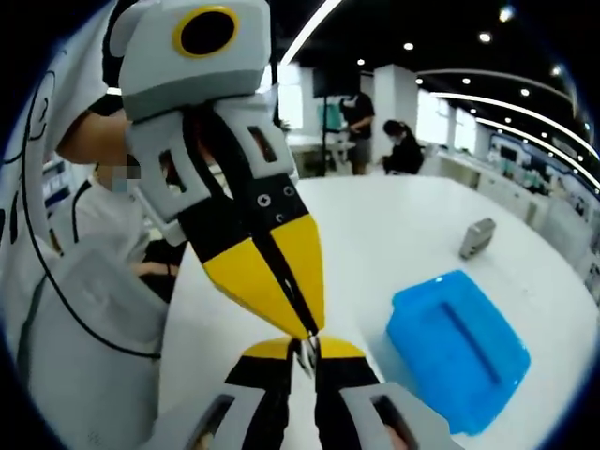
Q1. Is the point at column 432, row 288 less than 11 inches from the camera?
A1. Yes.

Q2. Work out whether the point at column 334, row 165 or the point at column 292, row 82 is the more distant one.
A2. The point at column 292, row 82.

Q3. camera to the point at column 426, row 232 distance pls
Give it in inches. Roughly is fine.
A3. 15 inches.

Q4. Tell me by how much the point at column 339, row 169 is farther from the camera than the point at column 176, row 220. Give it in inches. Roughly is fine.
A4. 85 inches.

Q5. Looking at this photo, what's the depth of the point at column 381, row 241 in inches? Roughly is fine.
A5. 14 inches.

